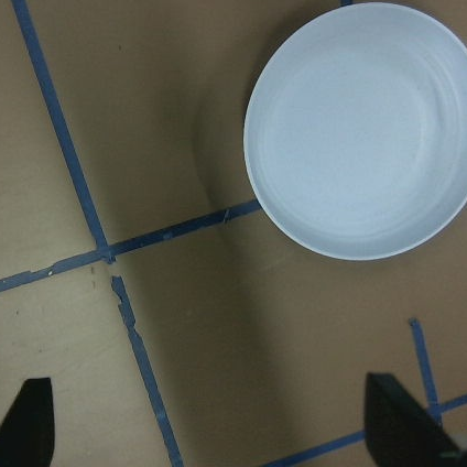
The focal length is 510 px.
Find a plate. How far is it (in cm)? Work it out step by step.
Pixel: (366, 137)
Opposite edges: (366, 3), (366, 259)
Apparent size = 259 - 3 = 256 px
Physical size ≈ 20.3 cm
Distance from the camera = focal length · physical size / apparent size = 510 · 20.3 / 256 = 40.4 cm
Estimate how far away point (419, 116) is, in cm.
42.9
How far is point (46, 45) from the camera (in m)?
0.40
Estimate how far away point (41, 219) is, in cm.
42.2
